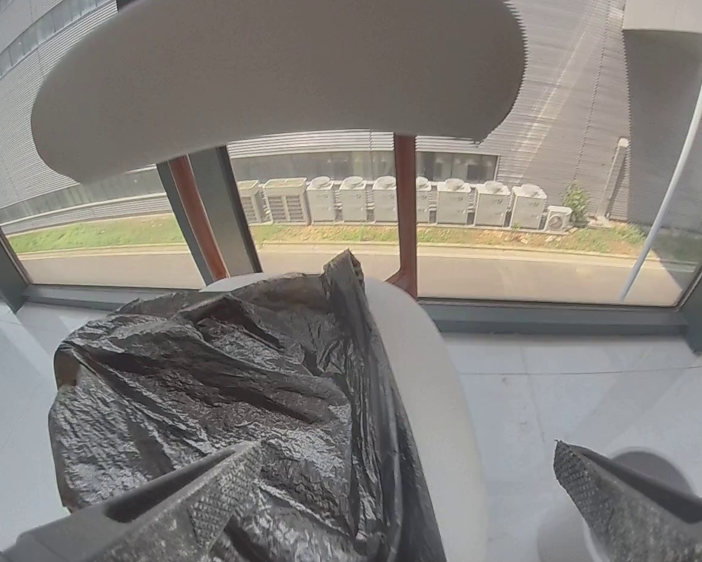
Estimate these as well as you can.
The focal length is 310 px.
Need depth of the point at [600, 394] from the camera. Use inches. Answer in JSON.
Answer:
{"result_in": 24.7}
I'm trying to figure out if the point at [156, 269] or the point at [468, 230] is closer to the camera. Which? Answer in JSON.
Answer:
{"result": "point at [468, 230]"}
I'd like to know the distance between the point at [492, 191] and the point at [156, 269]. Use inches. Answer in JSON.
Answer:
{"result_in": 41.2}
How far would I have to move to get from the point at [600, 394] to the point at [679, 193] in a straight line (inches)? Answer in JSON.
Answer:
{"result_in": 23.0}
